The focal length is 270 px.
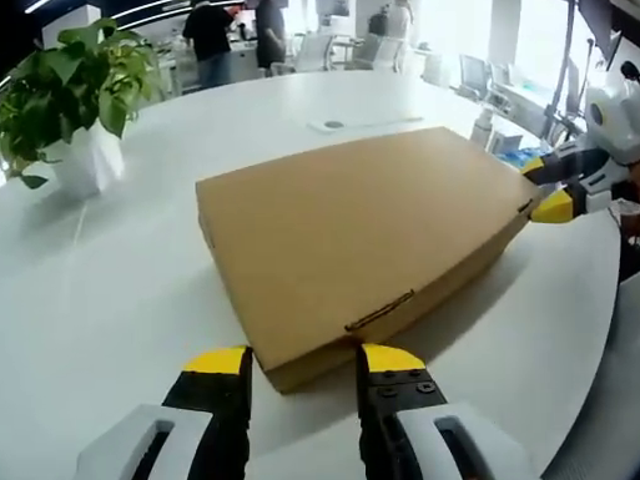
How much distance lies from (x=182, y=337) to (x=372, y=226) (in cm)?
17.6

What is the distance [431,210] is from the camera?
0.165m

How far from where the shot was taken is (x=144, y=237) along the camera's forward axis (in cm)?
26.8

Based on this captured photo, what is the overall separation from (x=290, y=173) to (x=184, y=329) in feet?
0.516

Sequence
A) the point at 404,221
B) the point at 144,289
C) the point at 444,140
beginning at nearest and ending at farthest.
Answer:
the point at 404,221 < the point at 144,289 < the point at 444,140

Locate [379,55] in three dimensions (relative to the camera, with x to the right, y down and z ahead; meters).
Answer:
(0.942, -2.741, 3.169)

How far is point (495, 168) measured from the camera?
213 mm

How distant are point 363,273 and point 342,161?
108 millimetres

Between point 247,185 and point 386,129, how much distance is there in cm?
41.2

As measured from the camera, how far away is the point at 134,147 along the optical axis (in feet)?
1.506

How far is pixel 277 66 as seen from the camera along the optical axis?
7.245 ft

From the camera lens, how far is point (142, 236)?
27.0 centimetres

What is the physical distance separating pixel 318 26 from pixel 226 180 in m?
3.905

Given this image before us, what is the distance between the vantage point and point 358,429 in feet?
0.485

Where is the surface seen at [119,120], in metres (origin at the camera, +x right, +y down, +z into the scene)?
(-0.263, -0.157, 0.245)

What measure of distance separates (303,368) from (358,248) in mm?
68

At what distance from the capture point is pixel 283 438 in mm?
142

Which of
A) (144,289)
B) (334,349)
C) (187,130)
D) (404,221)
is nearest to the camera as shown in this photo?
(334,349)

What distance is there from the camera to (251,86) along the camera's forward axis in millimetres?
766

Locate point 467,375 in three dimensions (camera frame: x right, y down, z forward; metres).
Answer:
(0.122, 0.112, 0.170)

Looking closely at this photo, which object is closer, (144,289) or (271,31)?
(144,289)

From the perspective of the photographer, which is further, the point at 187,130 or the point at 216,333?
the point at 187,130

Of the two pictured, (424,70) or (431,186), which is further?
(424,70)
